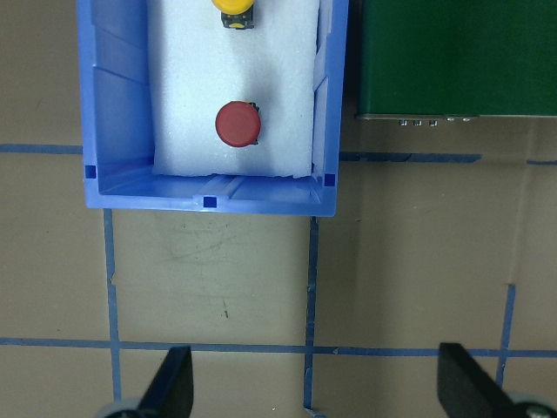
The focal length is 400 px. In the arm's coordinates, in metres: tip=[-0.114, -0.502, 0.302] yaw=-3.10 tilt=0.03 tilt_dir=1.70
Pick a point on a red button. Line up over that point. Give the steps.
Red button: at (238, 122)
Where the gripper would land: (292, 221)
Gap right in the image ≈ -0.047 m
Gap up in the image ≈ 0.105 m
Image right, in the arm's axes = (cos(yaw), sin(yaw)) = (cos(-3.10), sin(-3.10)) = (-0.999, -0.042)
Image up, in the arm's axes = (-sin(yaw), cos(yaw)) = (0.042, -0.999)
Move = gap right × image right + gap up × image up = -0.047 × (-0.999, -0.042) + 0.105 × (0.042, -0.999) = (0.051, -0.103) m
Goal = tip + move = (-0.114, -0.502) + (0.051, -0.103) = (-0.063, -0.605) m
Length of the move = √(0.051² + (-0.103)²) = 0.115 m
Already lined up (within 0.02 m)? 0.115 ≥ 0.02, so no
